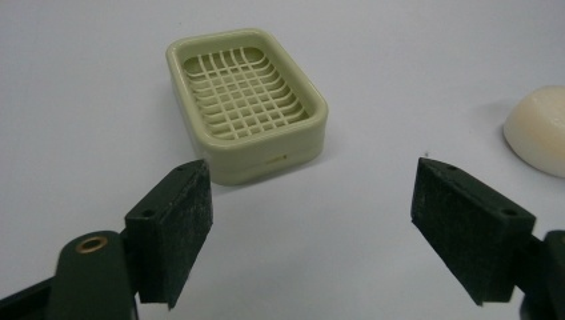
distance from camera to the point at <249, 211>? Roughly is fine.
It's about 7 inches away.
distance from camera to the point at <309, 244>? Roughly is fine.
It's about 6 inches away.
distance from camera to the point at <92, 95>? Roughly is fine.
It's about 9 inches away.
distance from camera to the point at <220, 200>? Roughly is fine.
It's about 7 inches away.
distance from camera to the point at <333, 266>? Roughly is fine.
It's about 6 inches away.
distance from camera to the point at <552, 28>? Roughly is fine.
It's about 13 inches away.
